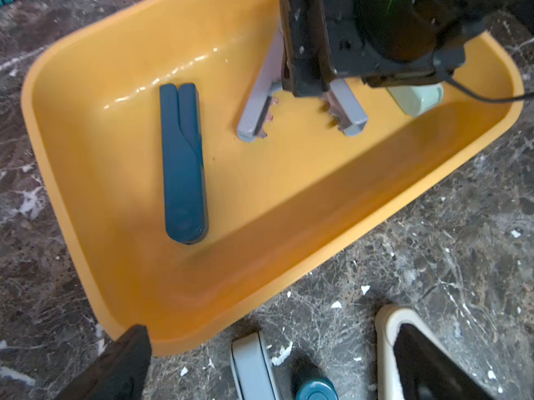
jaw alignment to the storage box at (50, 163)	0.15 m left / 0.01 m up
the folded dark teal pruning pliers at (181, 163) lateral side	Left
